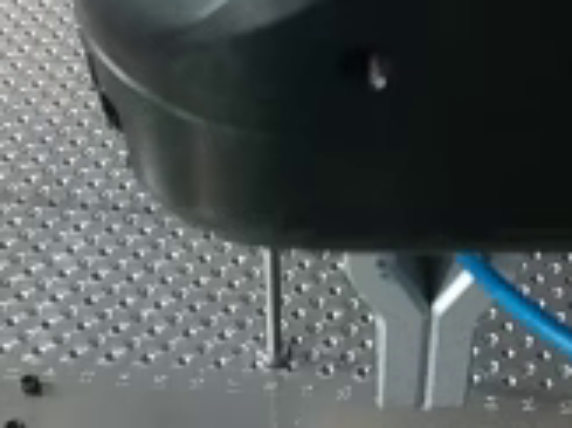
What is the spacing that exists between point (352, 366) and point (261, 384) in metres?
0.052

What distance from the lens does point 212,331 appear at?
60.4 cm

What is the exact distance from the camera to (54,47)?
81.0 cm

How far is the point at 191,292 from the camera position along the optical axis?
627 millimetres

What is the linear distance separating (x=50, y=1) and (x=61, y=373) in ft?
1.224

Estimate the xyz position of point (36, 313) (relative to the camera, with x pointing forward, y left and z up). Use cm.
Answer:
(61.6, 14.2, -5.8)

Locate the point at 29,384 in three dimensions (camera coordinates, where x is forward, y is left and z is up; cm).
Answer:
(57.6, 13.8, -9.2)

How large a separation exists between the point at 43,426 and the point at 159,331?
8.5cm

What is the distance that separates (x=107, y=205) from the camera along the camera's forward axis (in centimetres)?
68.3

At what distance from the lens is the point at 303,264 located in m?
0.645

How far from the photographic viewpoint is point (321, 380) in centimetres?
57.7

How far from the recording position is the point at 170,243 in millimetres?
657

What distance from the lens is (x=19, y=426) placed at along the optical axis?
21.77 inches

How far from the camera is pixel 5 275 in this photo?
63.8 centimetres

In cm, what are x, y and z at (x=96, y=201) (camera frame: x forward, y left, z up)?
(68.6, 12.0, 0.7)
